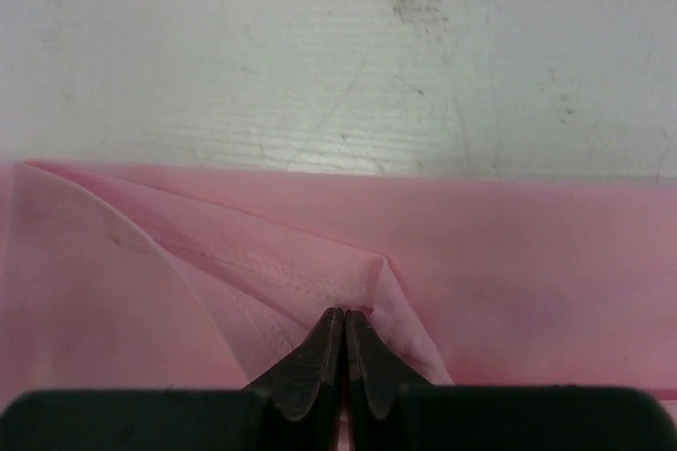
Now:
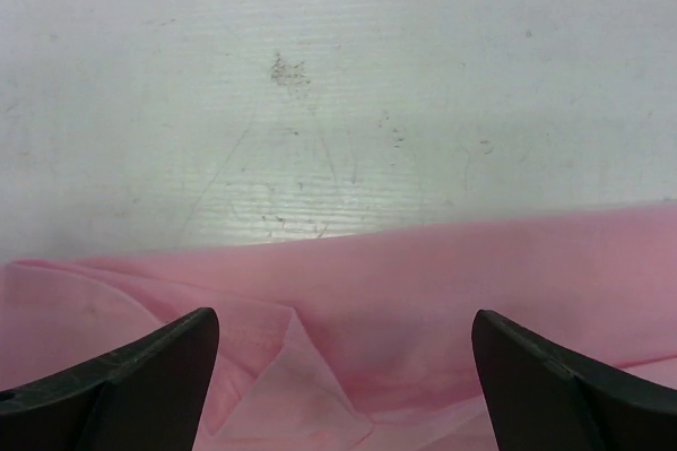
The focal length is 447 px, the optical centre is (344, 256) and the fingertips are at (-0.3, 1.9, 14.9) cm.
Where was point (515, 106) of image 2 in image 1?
out of view
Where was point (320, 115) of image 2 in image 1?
[457, 69]
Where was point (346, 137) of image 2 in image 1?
[490, 103]
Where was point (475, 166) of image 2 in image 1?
[675, 158]
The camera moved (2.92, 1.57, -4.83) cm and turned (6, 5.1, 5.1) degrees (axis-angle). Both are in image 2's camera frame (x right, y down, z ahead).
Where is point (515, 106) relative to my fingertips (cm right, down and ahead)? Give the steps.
Same point in image 1: out of view, so can't triangulate
Depth by eye ≈ 19.2 cm
Right of the camera = (x − centre x) × depth / focal length = (515 − 344) × 19.2 / 447 = 7.3 cm
Down from the camera = (y − centre y) × depth / focal length = (106 − 256) × 19.2 / 447 = -6.4 cm
From the fingertips = (right, down, depth) − fingertips = (7.3, -6.4, 19.2) − (-0.3, 1.9, 14.9) = (7.6, -8.3, 4.3) cm
Would the fingertips close on that exact spot? no
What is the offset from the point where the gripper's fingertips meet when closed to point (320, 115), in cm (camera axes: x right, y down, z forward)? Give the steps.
Same point in image 1: (457, 69)
Lens distortion: small
With the camera's turn undone = (457, 69) rotated by (-6, -5.1, -5.1) degrees = (398, 117)
Disparity in x = 398 − 320 = 78 px
Pixels from centre = 398 − 344 = 54 px
Depth = (focal length × move right − pixels from centre × move ahead) / disparity = (447 × 2.92 − 54 × (-4.83)) / 78 = (1305.24 − (-260.82)) / 78 = 1566.06 / 78 = 20.1 cm
Right of the camera = (x − centre x) × depth / focal length = (320 − 344) × 20.1 / 447 = -1.1 cm
Down from the camera = (y − centre y) × depth / focal length = (115 − 256) × 20.1 / 447 = -6.3 cm
From the fingertips = (right, down, depth) − fingertips = (-1.1, -6.3, 20.1) − (-0.3, 1.9, 14.9) = (-0.8, -8.2, 5.2) cm
Would the fingertips close on that exact spot? no
